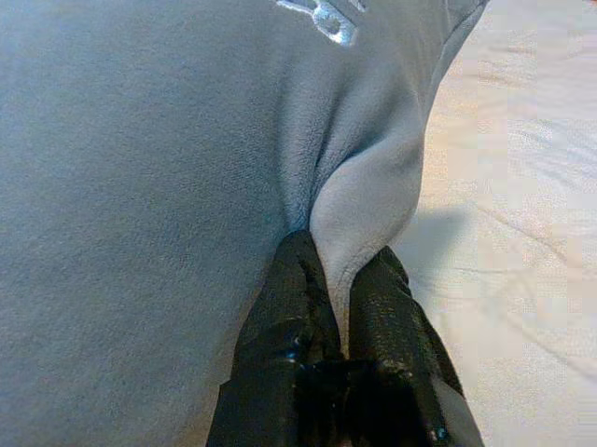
Measured from the camera, the surface at [345, 293] is 2.8 inches away.
Comparing the surface at [89, 75] and the surface at [341, 428], the more distant object is the surface at [89, 75].
Of the surface at [358, 385] and the surface at [571, 246], the one in front from the camera's view is the surface at [358, 385].
Seen from the camera, the surface at [350, 398] lies at a depth of 2.5 inches.
